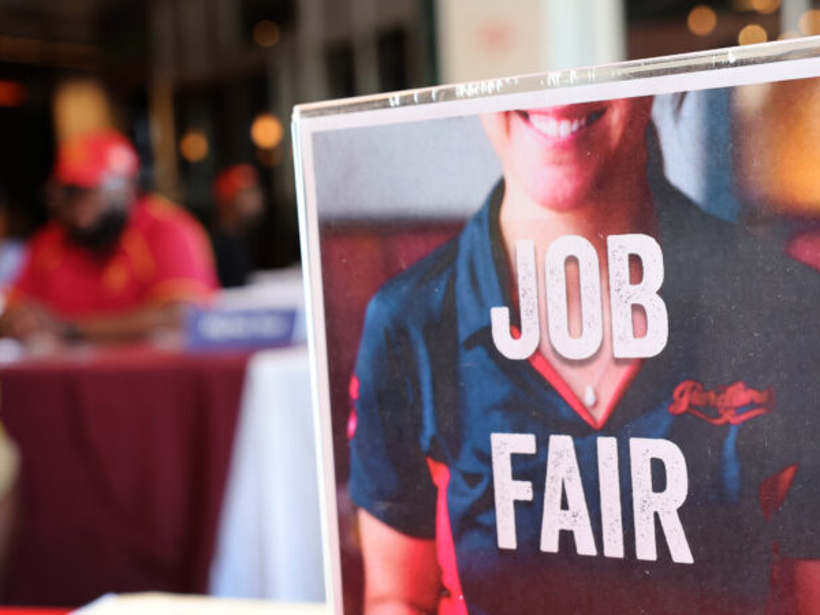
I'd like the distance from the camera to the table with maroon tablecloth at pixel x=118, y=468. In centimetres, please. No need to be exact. I'd say 357 centimetres.
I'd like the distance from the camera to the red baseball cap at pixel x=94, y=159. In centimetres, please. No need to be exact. I'd say 432 centimetres.
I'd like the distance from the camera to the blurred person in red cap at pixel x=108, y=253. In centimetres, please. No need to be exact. I'd say 431 centimetres.
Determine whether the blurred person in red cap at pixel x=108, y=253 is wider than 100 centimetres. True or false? False
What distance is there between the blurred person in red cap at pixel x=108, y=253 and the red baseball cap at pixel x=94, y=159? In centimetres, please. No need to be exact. 24 centimetres
